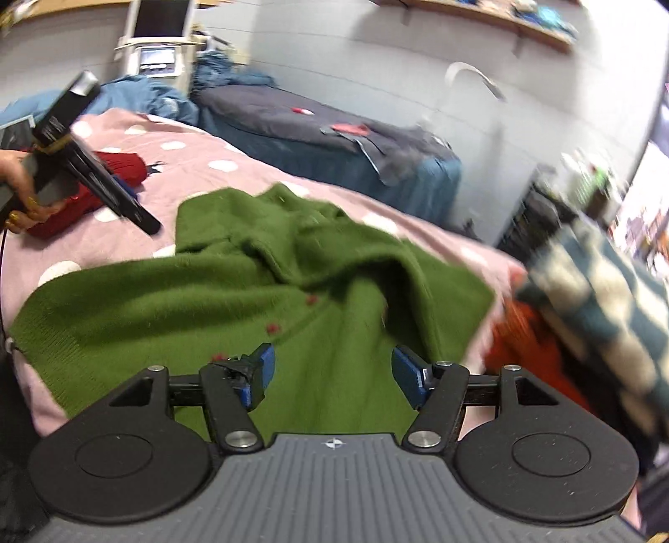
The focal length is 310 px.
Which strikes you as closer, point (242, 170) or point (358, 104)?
point (242, 170)

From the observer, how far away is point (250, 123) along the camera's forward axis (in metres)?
1.29

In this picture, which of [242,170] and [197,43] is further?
[197,43]

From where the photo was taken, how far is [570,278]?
0.16m

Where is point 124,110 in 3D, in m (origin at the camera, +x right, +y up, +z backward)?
(-0.673, 0.522, -0.731)

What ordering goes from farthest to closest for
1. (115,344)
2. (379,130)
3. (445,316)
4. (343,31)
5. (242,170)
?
(343,31) > (379,130) > (242,170) > (445,316) > (115,344)

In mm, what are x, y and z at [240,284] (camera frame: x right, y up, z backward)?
(-103, -14, -332)

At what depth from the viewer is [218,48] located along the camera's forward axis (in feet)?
5.64

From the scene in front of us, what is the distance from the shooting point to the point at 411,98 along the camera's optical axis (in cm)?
148.2

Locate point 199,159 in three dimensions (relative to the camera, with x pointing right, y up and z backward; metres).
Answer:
(-0.331, 0.276, -0.679)

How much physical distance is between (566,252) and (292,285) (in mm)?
288

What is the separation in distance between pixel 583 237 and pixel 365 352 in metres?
0.23

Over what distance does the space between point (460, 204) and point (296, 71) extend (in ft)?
5.00

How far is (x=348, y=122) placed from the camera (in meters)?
1.33

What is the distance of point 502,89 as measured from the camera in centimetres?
113.9

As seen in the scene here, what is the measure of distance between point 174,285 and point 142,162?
1.200 ft

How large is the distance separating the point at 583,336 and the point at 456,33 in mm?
1694

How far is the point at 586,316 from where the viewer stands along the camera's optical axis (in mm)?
152

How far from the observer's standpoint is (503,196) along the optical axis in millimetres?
1329

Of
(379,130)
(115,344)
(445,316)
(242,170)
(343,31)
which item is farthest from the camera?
(343,31)

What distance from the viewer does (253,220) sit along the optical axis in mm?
454

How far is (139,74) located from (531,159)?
1842 millimetres

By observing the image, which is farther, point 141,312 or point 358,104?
point 358,104
